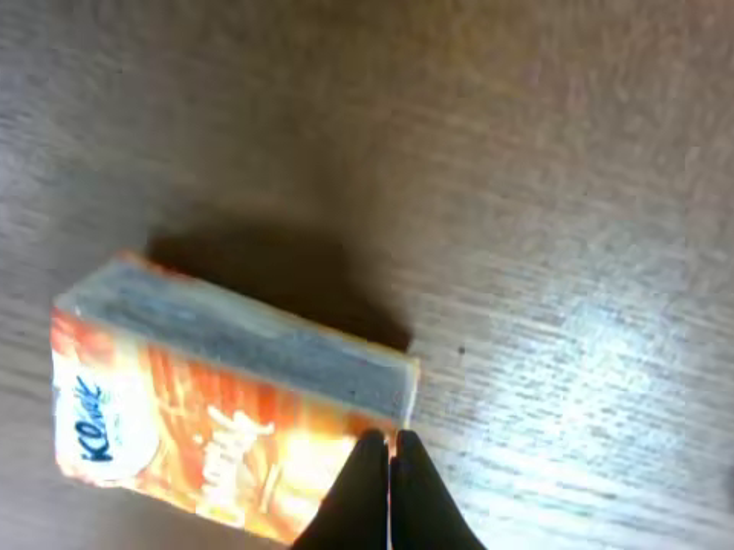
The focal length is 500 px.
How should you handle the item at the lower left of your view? Grip it gently by opposite sides so that you don't crush or dent it.
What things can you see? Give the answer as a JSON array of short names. ["orange and white box-shaped packet", "brown wooden surface", "black gripper jaws"]
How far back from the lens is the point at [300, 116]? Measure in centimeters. 10.5 cm.
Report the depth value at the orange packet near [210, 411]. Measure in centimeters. 10.6 cm.
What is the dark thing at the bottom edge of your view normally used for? It is used for gripping and picking things up.
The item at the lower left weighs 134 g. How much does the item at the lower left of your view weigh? It weighs 134 g.
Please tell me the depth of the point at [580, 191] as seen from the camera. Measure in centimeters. 10.3 cm.
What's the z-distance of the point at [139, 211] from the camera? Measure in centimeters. 12.1 cm.
